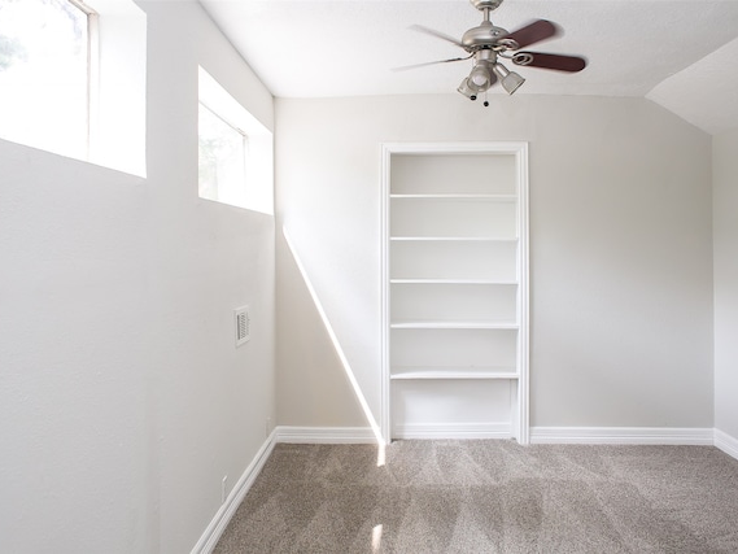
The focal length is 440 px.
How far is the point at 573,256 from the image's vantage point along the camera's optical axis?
3.22 metres

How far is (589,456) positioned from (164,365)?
9.34 ft

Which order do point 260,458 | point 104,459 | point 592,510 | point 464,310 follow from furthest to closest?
point 464,310
point 260,458
point 592,510
point 104,459

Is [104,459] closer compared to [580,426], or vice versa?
[104,459]

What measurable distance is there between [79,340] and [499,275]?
284 cm

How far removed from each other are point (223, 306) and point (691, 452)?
3.34 metres

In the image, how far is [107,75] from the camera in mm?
1533

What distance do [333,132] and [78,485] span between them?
2.70 meters

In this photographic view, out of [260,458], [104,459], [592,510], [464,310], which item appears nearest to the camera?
[104,459]

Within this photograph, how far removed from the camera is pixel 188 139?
1900 millimetres

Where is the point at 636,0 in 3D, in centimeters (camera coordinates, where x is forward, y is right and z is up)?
(199, 123, 127)

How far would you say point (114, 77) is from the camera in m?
1.54

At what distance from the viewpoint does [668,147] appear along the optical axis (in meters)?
3.17

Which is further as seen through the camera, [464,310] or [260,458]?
[464,310]

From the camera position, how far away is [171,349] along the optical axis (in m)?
1.72

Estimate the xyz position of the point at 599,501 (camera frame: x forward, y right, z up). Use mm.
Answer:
(2459, 1315, -1277)

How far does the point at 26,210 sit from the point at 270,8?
5.20 feet

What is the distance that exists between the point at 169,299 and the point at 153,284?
0.41 feet

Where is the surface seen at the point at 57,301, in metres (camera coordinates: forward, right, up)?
(1.13, -0.80, -0.06)

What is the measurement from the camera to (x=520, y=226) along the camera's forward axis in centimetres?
319

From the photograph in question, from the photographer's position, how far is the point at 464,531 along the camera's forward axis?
7.27ft

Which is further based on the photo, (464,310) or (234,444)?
(464,310)

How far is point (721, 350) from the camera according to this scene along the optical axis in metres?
3.14
